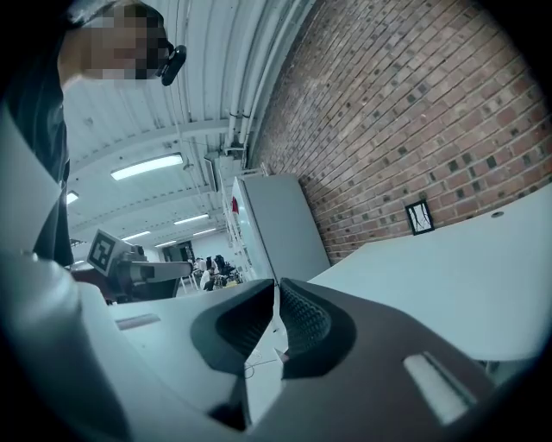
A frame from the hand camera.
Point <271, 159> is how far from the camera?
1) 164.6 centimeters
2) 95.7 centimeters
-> 1
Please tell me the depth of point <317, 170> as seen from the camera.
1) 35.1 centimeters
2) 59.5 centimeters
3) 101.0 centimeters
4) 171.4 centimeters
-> 3
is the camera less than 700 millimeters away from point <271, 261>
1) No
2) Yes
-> 1
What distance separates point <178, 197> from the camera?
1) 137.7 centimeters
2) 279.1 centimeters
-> 2
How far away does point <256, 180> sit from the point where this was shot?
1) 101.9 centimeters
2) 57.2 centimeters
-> 1
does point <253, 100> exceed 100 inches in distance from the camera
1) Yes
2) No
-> 2
